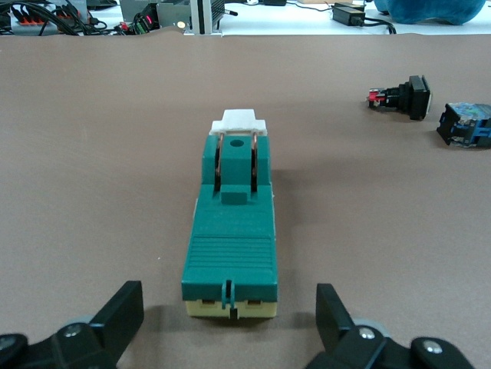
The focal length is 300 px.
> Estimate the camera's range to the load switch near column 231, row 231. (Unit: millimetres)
Around 153 mm
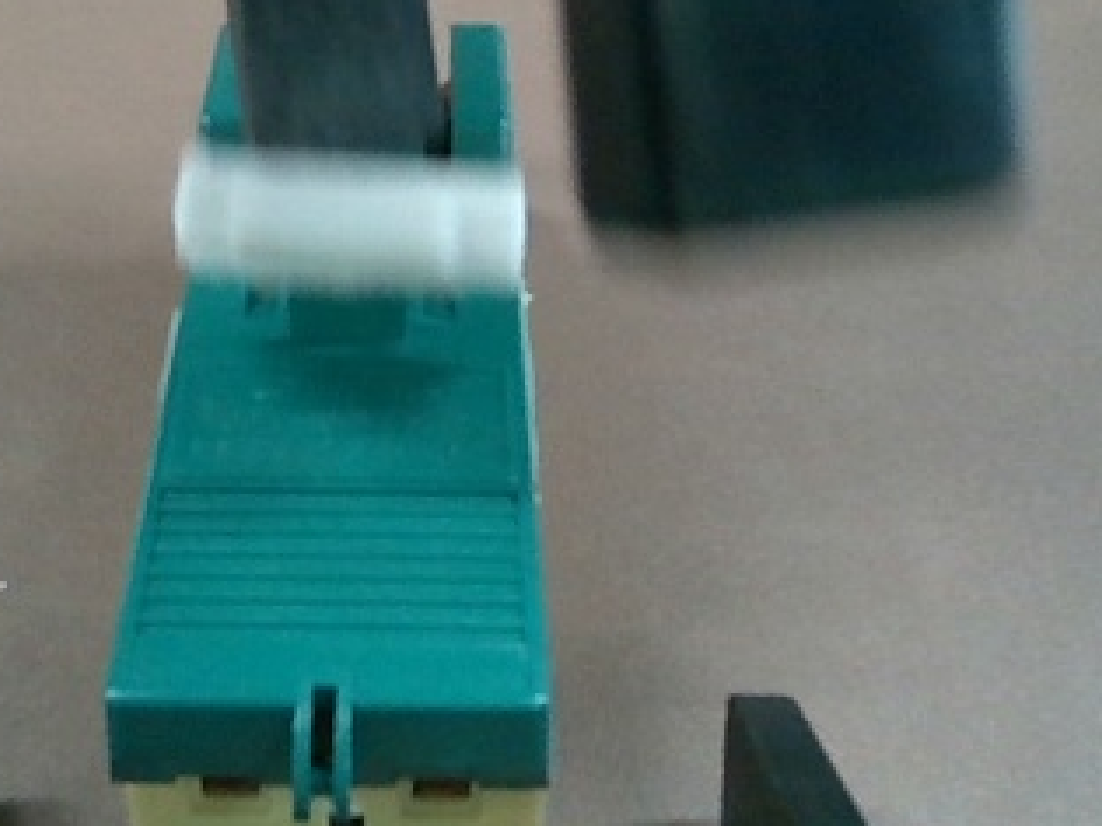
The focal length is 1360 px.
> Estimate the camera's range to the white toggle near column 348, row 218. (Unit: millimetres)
Around 152 mm
